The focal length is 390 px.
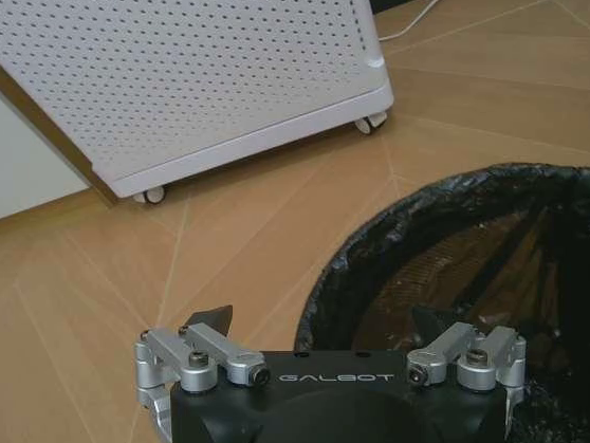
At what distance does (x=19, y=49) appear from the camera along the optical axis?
19.72 inches

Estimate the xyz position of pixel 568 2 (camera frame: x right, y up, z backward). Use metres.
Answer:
(0.568, 0.455, -0.788)

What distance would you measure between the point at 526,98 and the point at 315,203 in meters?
0.412

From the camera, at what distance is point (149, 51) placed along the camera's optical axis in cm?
54.6

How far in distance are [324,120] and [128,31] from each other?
0.325 meters

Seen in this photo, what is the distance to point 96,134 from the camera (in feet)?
2.094

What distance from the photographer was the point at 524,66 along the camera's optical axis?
0.719 metres

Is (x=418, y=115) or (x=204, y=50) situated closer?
(x=204, y=50)

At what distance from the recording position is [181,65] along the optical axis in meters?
0.582

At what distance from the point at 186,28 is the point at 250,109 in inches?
6.43

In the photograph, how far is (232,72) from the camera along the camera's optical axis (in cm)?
61.0

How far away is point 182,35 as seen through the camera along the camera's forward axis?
548mm

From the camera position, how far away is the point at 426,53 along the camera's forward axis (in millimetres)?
847

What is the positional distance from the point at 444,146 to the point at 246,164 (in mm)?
410

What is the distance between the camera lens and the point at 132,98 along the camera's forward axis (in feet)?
1.944

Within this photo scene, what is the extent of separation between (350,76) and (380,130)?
0.140 metres

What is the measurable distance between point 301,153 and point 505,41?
47.7 cm

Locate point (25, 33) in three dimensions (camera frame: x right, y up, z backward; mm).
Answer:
(-350, 245, -486)

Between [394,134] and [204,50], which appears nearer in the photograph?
[204,50]

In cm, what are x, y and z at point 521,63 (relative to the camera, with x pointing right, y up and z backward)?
(43.1, 30.0, -72.4)

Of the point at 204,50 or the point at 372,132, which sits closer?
the point at 204,50
